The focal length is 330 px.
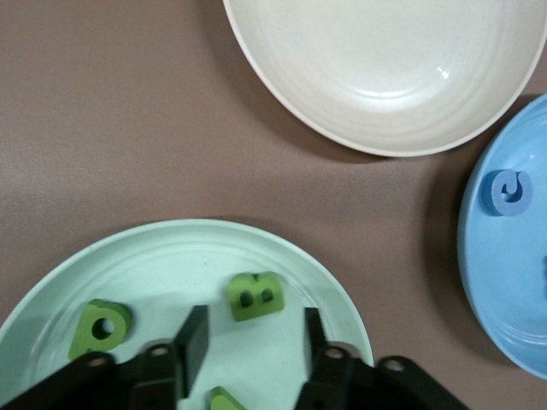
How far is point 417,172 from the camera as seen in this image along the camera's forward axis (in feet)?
0.701

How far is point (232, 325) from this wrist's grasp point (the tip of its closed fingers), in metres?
0.031

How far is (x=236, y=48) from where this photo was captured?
188 mm

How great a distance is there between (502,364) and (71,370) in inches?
10.58

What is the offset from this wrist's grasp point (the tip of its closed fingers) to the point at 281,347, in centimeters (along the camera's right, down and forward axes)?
(1.4, 2.0, 3.3)

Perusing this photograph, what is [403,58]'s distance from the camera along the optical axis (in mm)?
203

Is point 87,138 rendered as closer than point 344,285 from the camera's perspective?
Yes

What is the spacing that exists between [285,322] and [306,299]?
19mm

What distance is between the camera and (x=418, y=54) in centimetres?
20.5

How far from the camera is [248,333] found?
7.60 inches

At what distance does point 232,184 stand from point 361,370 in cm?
11.8

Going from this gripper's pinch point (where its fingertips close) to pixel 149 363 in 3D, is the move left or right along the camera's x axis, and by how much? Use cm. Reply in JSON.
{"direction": "left", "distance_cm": 3.1}

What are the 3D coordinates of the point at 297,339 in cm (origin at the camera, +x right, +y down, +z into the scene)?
(1.2, 7.8, 19.8)

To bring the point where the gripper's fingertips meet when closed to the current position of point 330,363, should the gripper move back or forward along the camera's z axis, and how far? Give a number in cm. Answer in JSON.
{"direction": "back", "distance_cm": 5.4}

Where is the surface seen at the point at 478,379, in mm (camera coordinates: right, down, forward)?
(143, 121, 232)

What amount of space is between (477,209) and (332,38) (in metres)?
0.140

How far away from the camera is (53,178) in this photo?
0.173 m

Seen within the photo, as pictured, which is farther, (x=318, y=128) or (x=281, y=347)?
(x=281, y=347)

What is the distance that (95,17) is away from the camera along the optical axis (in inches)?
6.82

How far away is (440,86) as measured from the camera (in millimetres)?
206

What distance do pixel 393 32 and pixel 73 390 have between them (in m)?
0.232

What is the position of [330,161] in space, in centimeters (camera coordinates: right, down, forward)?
(3.3, -2.9, 20.2)

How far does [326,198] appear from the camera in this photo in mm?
203

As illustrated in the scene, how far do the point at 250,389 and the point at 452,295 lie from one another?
14.6 cm
